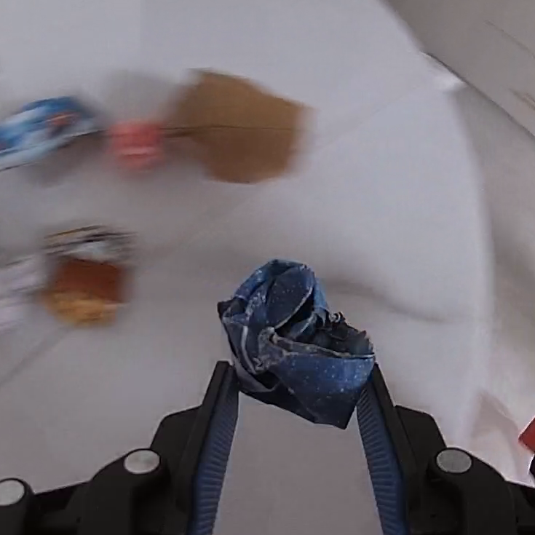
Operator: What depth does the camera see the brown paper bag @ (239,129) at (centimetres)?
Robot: 27 centimetres.
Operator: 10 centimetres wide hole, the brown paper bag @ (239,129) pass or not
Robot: Yes.
